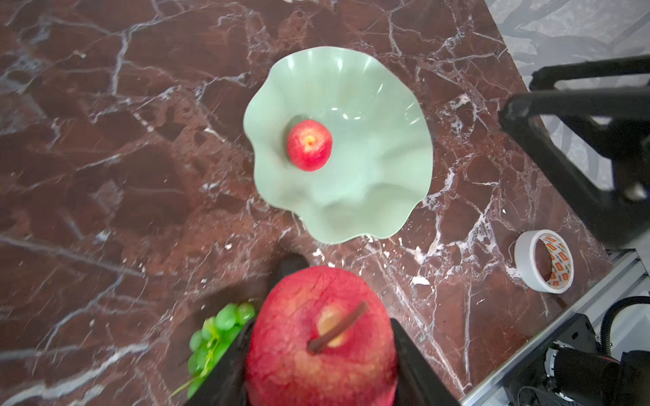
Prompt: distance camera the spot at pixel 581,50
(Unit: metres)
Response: 0.441 m from the camera.

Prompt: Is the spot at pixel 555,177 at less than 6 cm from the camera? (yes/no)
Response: no

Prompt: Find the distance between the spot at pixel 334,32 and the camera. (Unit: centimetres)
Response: Depth: 36.6 cm.

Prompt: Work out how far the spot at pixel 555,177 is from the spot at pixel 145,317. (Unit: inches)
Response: I get 13.7 in.

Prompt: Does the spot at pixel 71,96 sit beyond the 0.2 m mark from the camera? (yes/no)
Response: yes

